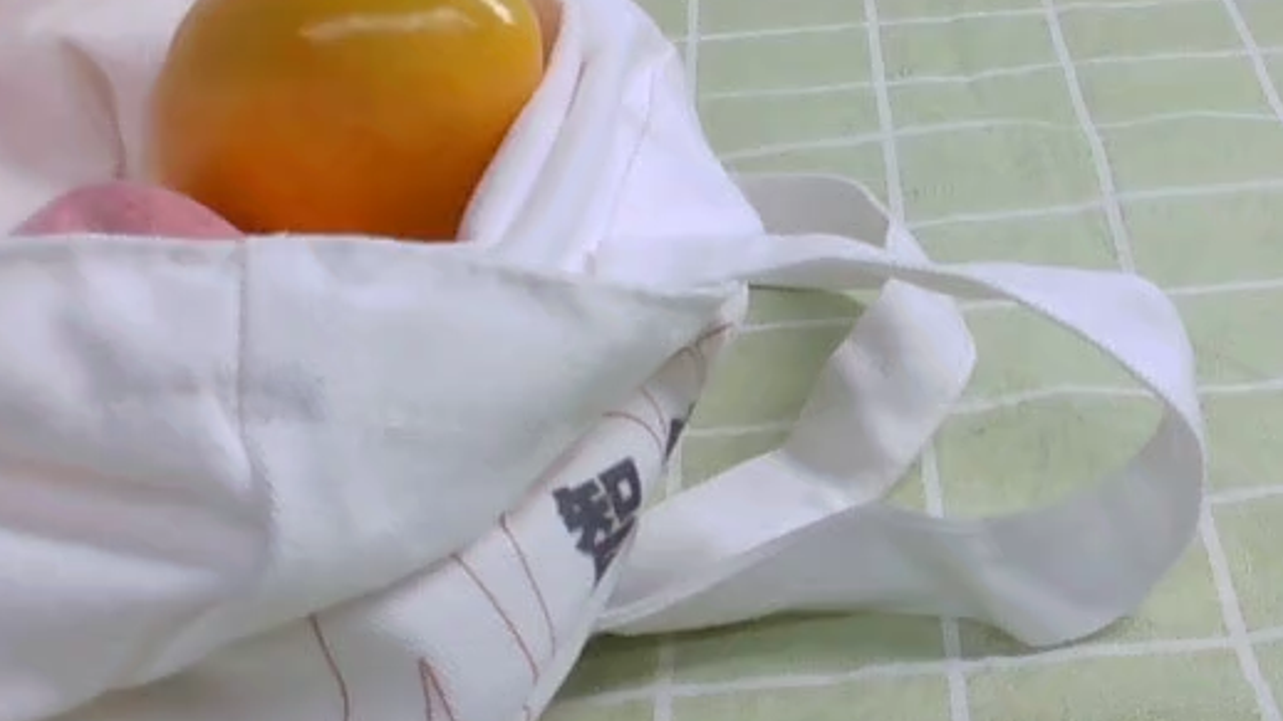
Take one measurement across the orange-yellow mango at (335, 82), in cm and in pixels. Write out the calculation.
Physical span: about 6.1 cm
Edges: (161, 74), (535, 93)
Apparent span = sqrt((535 - 161)^2 + (93 - 74)^2) = 374 px
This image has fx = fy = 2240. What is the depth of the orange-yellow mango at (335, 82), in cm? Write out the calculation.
Depth = focal length * physical span / apparent span = 2240 * 6.1 / 374 = 36.5 cm
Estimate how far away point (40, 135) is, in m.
0.411
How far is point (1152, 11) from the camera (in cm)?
59.9
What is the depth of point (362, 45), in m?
0.361
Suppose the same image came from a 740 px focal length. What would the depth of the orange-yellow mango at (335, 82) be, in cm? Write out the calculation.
Depth = focal length * physical span / apparent span = 740 * 6.1 / 374 = 12.1 cm
